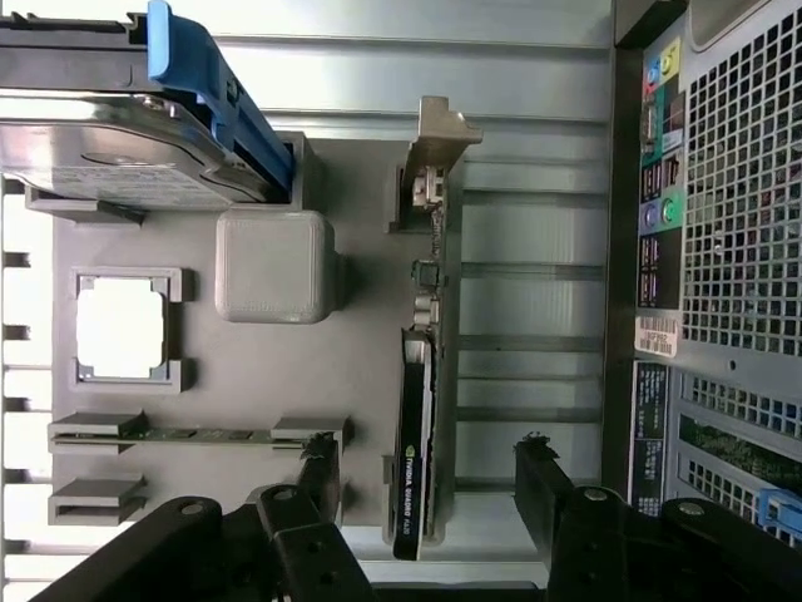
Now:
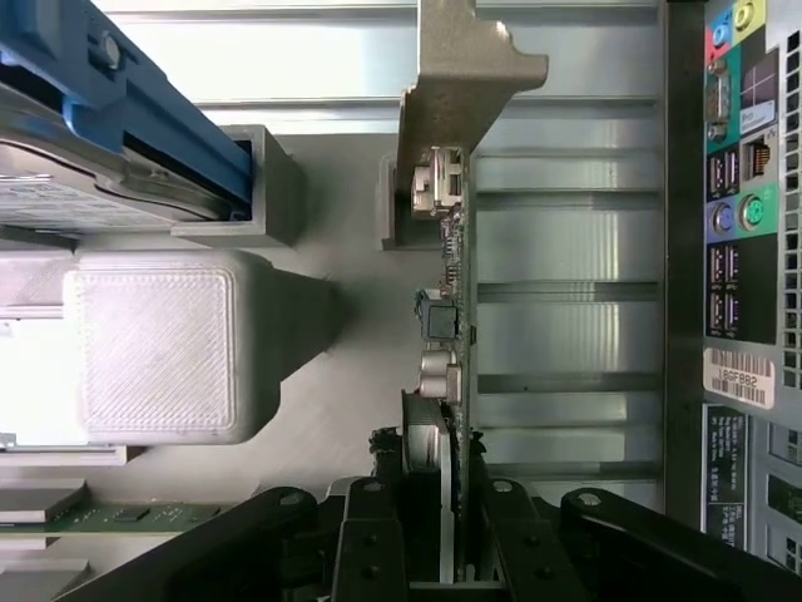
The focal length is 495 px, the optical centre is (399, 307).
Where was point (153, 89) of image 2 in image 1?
[249, 110]
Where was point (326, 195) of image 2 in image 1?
[344, 187]
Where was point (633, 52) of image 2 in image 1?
[590, 83]
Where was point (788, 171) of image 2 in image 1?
[689, 181]
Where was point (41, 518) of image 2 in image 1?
[115, 431]
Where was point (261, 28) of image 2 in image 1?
[296, 52]
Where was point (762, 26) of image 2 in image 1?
[677, 73]
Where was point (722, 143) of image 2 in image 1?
[651, 158]
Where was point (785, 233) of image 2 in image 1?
[686, 227]
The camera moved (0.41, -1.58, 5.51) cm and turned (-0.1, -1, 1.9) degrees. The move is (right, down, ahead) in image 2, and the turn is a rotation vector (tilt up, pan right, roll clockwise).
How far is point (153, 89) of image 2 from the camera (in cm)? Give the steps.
Same point in image 1: (249, 110)
Lens distortion: small
With the camera's turn undone = (249, 110) rotated by (0.1, 1, -1.9) degrees = (252, 115)
Parallax in x = 252 - 153 = 99 px
Pixels from centre = 252 - 399 = -147 px
Depth = (focal length × move right - pixels from centre × move ahead) / parallax = (495 × 0.41 - (-147) × 5.51) / 99 = (202.95 - (-809.97)) / 99 = 1012.92 / 99 = 10.2 cm
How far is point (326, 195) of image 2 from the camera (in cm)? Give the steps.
Same point in image 1: (344, 187)
Lens distortion: small
With the camera's turn undone = (344, 187) rotated by (0.1, 1, -1.9) degrees = (349, 188)
Parallax in x = 349 - 326 = 23 px
Pixels from centre = 349 - 399 = -50 px
Depth = (focal length × move right - pixels from centre × move ahead) / parallax = (495 × 0.41 - (-50) × 5.51) / 23 = (202.95 - (-275.5)) / 23 = 478.45 / 23 = 20.8 cm
